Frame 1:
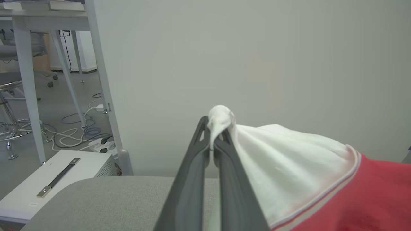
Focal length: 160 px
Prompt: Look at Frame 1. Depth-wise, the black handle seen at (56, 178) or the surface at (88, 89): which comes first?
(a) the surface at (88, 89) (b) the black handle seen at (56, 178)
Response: b

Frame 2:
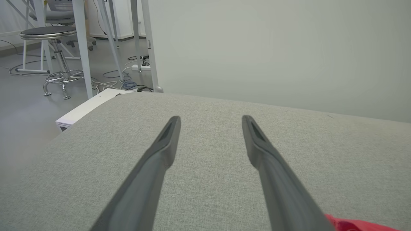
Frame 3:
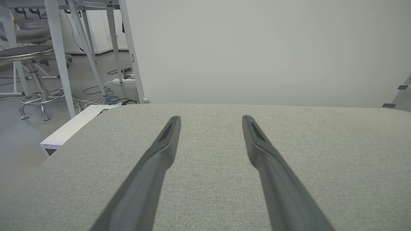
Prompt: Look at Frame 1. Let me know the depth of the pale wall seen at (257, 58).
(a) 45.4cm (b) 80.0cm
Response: a

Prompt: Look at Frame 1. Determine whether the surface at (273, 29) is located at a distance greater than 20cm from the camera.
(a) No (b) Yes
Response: b

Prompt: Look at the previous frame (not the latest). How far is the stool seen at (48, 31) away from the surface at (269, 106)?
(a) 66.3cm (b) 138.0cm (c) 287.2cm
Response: b

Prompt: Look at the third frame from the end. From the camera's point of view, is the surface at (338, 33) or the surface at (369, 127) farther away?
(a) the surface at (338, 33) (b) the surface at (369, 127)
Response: b

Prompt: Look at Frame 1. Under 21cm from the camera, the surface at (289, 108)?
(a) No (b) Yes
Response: a

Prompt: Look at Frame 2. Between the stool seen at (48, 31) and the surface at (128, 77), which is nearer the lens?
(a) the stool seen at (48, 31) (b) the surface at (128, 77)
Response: a

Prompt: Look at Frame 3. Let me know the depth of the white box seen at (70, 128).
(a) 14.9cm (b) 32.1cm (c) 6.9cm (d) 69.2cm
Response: d

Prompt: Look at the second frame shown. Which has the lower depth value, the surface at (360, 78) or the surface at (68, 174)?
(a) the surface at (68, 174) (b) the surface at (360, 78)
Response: a

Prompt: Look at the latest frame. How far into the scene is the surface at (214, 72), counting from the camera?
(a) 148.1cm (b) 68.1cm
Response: b

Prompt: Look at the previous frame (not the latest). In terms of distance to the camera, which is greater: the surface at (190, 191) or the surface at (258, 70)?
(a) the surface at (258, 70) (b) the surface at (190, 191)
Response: a

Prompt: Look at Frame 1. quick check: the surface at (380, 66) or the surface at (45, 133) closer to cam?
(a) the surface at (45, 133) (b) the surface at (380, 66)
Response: b

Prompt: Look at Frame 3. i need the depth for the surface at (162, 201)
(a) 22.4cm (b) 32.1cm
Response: a

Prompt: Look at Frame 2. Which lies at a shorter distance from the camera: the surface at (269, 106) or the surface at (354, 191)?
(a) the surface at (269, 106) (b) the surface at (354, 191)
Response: b

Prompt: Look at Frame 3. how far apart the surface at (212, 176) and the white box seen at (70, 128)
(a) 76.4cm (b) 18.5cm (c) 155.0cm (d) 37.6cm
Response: a

